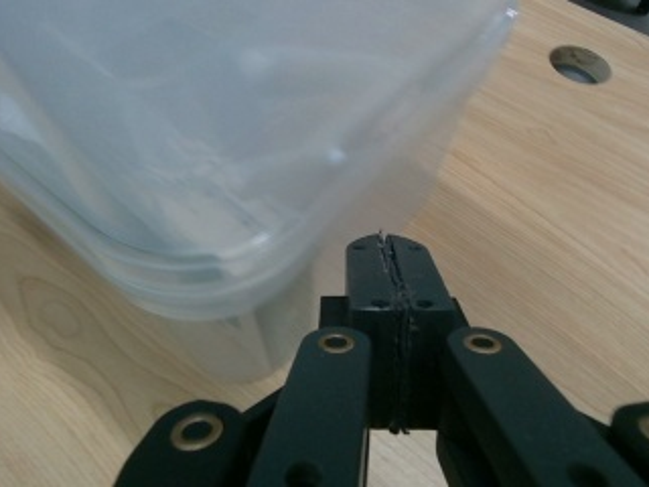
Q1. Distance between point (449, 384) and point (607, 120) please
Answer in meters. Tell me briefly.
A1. Measured in 3D, the distance from point (449, 384) to point (607, 120) is 0.323 m.

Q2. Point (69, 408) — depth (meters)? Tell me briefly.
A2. Point (69, 408) lies at roughly 0.193 m from the camera.

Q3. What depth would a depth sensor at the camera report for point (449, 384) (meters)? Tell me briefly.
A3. Point (449, 384) appears at a camera distance of 0.069 m.

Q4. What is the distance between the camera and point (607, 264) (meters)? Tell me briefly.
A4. The range from the camera to point (607, 264) is 0.241 m.

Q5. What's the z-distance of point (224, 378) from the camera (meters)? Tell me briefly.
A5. The z-distance from the camera to point (224, 378) is 0.202 m.

